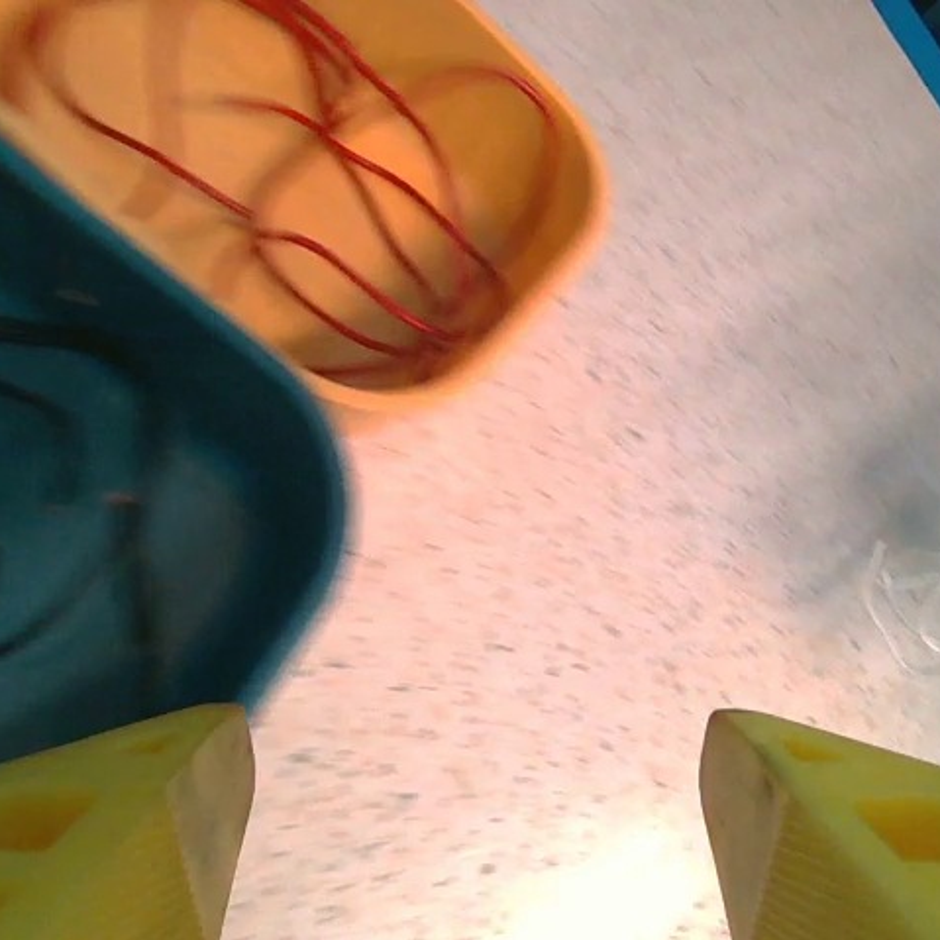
In the camera view, which horizontal direction from the orange tray at (232, 53) is the gripper in?
right

Right or left — which way should the gripper go to line up with the deep teal plastic tray at (93, 495)?
left

To bring the deep teal plastic tray at (93, 495) over to the orange tray at (232, 53), does the robot need to move it down or up in the image?
up

Would moving the gripper ahead by 19 cm carry its fingertips past the orange tray at (232, 53)?
no

If we drive the gripper forward 30 cm, do the fingertips stop short of the point where they'd be even with the deep teal plastic tray at (93, 495)?
no

